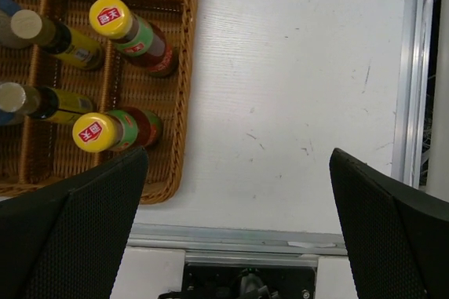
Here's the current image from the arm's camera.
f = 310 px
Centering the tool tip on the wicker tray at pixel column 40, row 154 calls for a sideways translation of 10.7 in to the left.
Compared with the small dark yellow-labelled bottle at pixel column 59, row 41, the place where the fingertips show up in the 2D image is lower.
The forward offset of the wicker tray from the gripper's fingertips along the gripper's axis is 5.3 in.
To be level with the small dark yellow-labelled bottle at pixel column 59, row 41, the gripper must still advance 7.2 in.
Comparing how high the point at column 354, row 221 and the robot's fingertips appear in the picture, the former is lower.
